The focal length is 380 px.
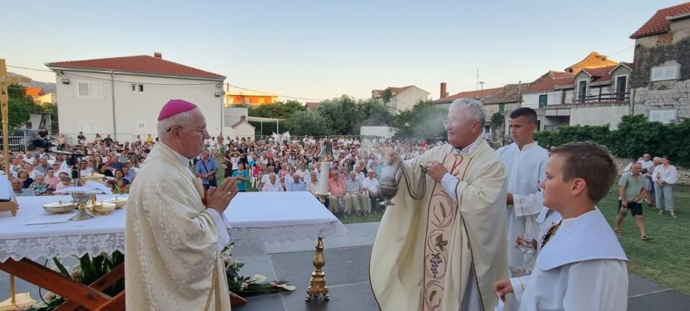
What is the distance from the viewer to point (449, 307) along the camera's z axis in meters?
2.82

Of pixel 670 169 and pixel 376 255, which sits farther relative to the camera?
pixel 670 169

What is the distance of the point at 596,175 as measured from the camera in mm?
1421

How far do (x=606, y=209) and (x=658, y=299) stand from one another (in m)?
7.62

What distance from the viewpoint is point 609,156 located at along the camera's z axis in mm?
1442

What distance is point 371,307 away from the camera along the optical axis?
3773 mm

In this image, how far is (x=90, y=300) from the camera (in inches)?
116

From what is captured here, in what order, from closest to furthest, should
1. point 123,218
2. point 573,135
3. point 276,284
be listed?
point 123,218 → point 276,284 → point 573,135

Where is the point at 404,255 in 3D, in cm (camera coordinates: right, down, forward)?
(50, 85, 320)

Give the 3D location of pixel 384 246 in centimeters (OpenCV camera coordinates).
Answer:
(33, 76, 319)

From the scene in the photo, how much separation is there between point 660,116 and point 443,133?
14740mm

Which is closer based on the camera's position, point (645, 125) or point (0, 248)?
point (0, 248)

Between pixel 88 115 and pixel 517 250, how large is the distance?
27.7 m

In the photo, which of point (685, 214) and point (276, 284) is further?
point (685, 214)

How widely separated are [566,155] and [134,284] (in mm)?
2272

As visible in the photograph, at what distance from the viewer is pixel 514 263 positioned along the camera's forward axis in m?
3.56

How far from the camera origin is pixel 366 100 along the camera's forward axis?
134ft

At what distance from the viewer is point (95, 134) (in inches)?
957

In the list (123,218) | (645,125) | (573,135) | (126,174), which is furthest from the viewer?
(573,135)

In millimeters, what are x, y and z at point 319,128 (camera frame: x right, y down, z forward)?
(-2419, -2555, 36000)

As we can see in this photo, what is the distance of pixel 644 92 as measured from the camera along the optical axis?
2105cm

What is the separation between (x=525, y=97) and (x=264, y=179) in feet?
113

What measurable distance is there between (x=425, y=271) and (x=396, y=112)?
1978 inches
